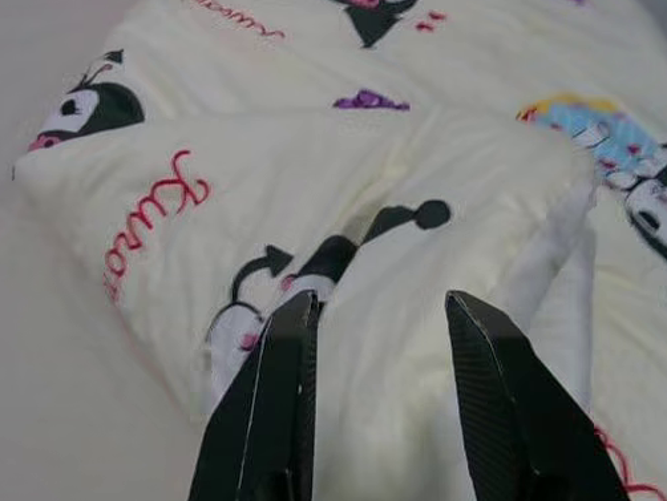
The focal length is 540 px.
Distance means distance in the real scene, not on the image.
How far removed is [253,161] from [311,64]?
23.5 centimetres

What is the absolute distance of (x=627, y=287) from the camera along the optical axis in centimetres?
39.3

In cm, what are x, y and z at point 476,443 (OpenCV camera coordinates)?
(2.5, 3.3, 9.3)

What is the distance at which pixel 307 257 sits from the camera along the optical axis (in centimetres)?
34.5

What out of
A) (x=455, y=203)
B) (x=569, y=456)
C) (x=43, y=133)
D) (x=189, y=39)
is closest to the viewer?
(x=569, y=456)

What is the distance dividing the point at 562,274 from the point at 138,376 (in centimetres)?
29.2

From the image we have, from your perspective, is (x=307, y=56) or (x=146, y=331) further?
(x=307, y=56)

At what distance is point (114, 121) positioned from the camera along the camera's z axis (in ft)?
1.602

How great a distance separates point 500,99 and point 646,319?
0.272 m

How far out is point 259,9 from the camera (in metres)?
0.647

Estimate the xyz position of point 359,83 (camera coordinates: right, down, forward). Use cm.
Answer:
(2.7, -17.6, 56.5)

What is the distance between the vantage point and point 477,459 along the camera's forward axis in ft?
0.303

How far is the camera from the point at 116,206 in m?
0.412

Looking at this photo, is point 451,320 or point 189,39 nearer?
point 451,320

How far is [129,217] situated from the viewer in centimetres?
40.5

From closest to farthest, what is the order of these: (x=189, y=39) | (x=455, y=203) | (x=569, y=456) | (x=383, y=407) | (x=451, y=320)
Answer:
(x=569, y=456), (x=451, y=320), (x=383, y=407), (x=455, y=203), (x=189, y=39)

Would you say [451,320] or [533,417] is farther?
[451,320]

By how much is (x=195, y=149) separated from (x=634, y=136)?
40.3 centimetres

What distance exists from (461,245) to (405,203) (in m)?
0.055

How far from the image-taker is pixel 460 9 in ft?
2.156

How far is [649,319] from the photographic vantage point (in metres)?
0.377

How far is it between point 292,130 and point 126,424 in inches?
9.38

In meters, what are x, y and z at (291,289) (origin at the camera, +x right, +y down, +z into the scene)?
(-0.025, 0.023, 0.330)
